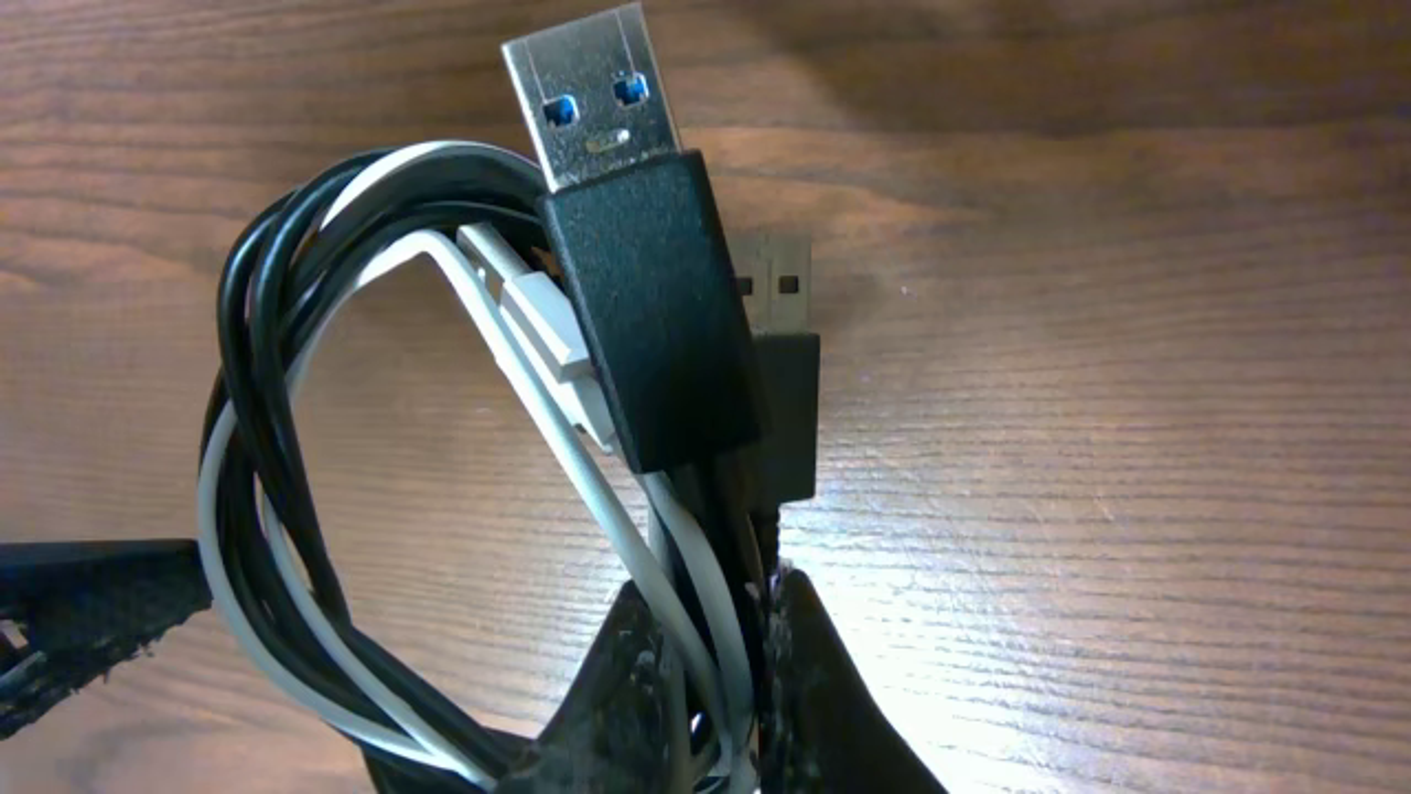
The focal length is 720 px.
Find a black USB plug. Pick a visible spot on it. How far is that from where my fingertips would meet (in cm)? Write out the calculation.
Where the fingertips would meet: pixel (697, 657), depth: about 9.5 cm
Black USB plug: pixel (629, 217), depth: about 8.9 cm
Ahead = object depth - fingertip depth = 8.9 - 9.5 = -0.6 cm
Right of the fingertips: about -0.8 cm
Down from the fingertips: about -5.7 cm
Distance = sqrt(ahead^2 + right^2 + down^2) = sqrt((-0.6)^2 + (-0.8)^2 + (-5.7)^2) = 5.8 cm
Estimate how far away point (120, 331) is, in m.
0.290
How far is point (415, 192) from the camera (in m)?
0.115
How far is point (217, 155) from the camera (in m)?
0.270
